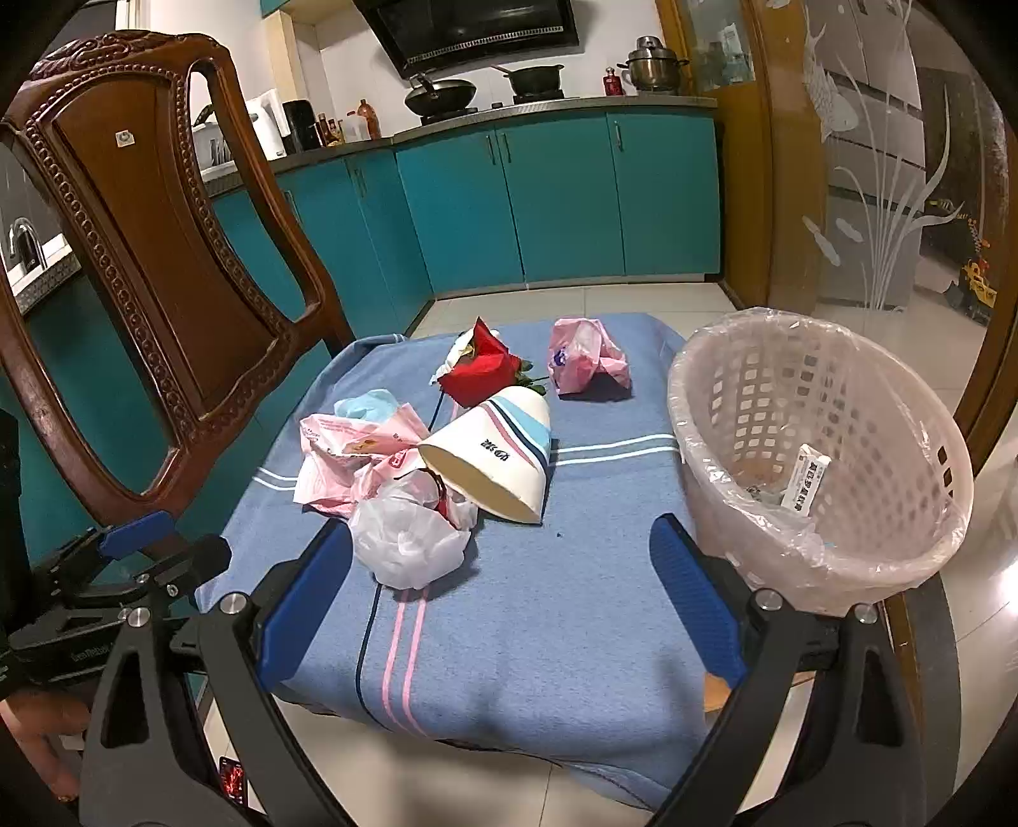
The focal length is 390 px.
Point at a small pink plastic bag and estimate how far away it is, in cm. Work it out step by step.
Pixel: (581, 348)
Opposite edges: (547, 358), (621, 350)
Span in pixels = sqrt((621 - 547)**2 + (358 - 350)**2) = 74 px
True span ~ 6.5 cm
Distance from the camera = focal length * true span / span in pixels = 390 * 6.5 / 74 = 34.3 cm
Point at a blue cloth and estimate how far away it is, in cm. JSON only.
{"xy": [553, 647], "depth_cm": 18.8}
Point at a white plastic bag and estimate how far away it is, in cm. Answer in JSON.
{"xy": [404, 541], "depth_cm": 21.3}
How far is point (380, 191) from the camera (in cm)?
121.1
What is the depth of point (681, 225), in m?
1.284
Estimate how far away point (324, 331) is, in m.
0.464
